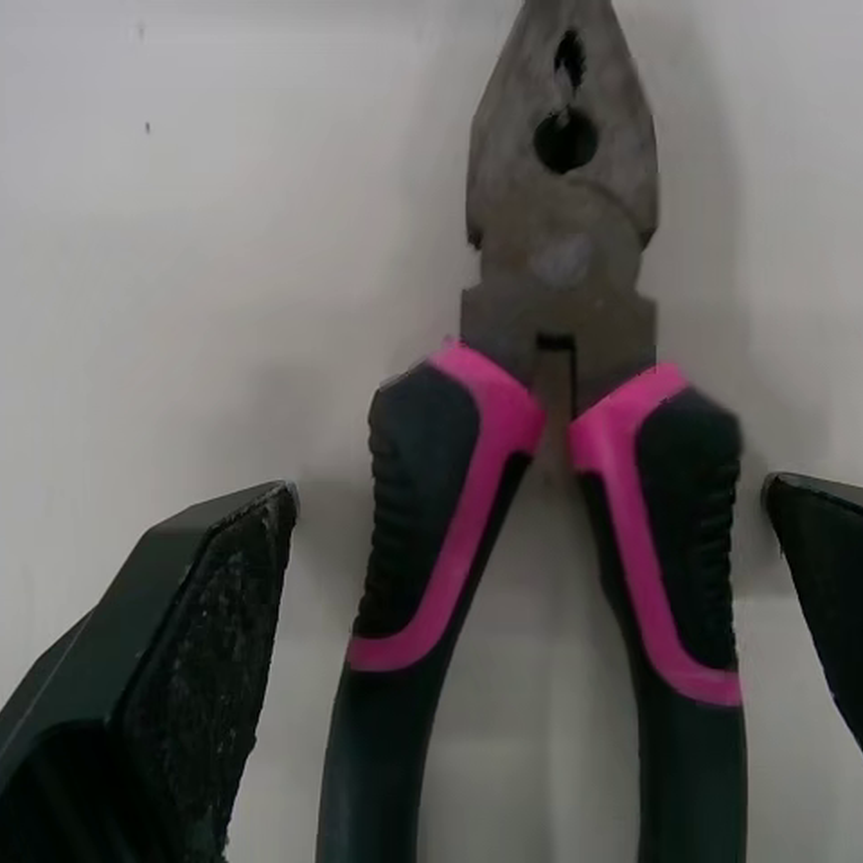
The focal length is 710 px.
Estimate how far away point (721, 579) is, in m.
0.09
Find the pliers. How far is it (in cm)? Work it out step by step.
Pixel: (563, 151)
Opposite edges: (371, 431), (739, 431)
Span in pixels = 739 - 371 = 368 px
Actual span ~ 4.8 cm
Depth = focal length * actual span / span in pixels = 710 * 4.8 / 368 = 9.3 cm
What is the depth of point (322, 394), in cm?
10.8
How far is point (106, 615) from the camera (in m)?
0.06
